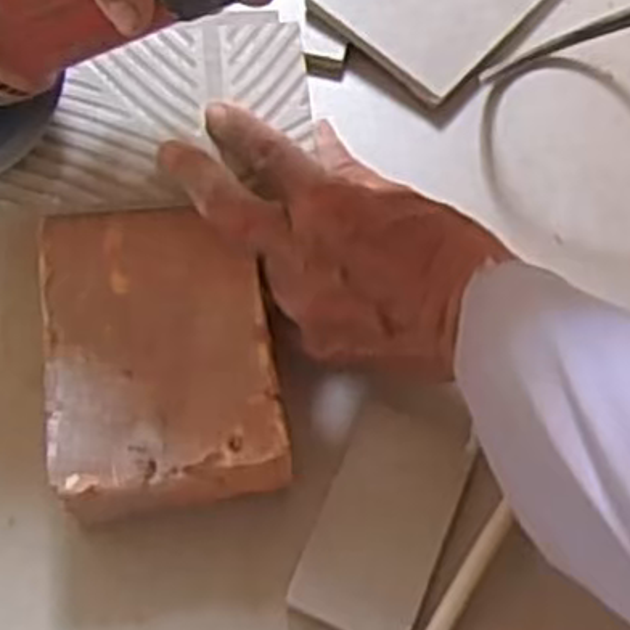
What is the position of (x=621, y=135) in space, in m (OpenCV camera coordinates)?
(0.157, -0.093, 0.562)

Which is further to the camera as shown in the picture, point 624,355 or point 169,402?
point 169,402

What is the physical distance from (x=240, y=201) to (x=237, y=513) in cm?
13.8

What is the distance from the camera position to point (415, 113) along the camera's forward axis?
0.556m

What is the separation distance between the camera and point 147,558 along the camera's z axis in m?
0.476

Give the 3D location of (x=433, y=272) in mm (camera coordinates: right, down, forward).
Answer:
(46, -17, 433)

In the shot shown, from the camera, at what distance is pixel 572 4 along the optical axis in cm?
58.7

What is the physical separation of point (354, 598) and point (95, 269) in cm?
17.2

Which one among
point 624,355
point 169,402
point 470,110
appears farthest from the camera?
point 470,110

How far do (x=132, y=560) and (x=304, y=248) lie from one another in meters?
0.153

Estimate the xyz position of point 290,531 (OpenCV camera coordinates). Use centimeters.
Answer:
(-1.1, 9.1, 48.3)

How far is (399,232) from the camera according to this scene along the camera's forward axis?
434mm

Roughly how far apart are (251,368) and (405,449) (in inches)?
3.18

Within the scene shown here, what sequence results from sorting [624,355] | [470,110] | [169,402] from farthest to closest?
[470,110] > [169,402] > [624,355]

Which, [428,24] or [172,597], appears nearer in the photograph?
[172,597]

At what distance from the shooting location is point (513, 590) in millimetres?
469

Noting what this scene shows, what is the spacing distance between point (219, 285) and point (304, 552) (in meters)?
0.115

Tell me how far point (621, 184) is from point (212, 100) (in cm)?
21.0

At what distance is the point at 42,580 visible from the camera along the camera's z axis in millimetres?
466

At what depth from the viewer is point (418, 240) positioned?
43.3cm

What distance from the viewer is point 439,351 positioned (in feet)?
1.443

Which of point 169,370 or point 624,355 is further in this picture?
point 169,370

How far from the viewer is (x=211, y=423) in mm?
443
